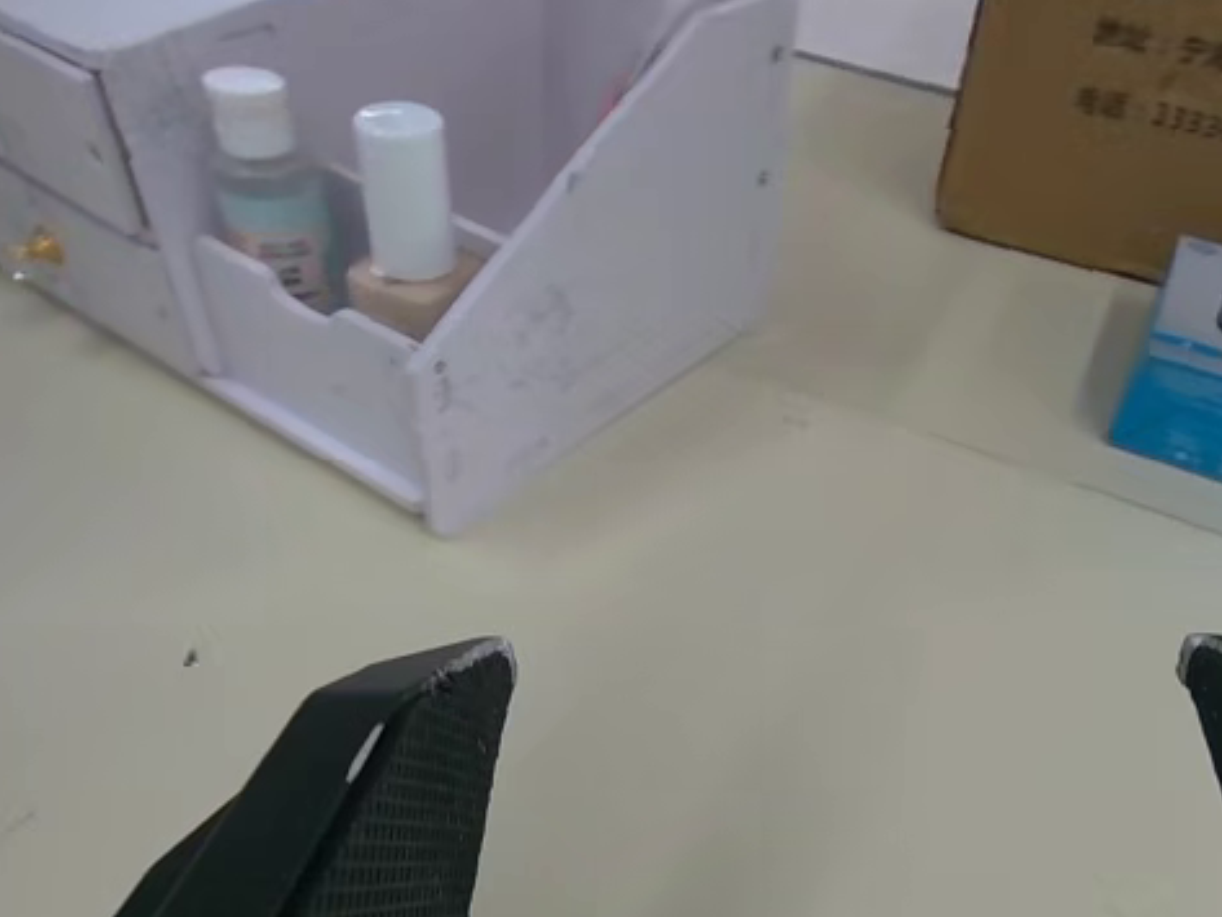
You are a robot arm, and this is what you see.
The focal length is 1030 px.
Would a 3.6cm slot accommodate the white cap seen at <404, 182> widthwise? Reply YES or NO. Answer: YES
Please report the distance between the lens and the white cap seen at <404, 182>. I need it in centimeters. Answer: approximately 27.2cm
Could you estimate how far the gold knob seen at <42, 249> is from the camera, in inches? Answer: approximately 13.8in
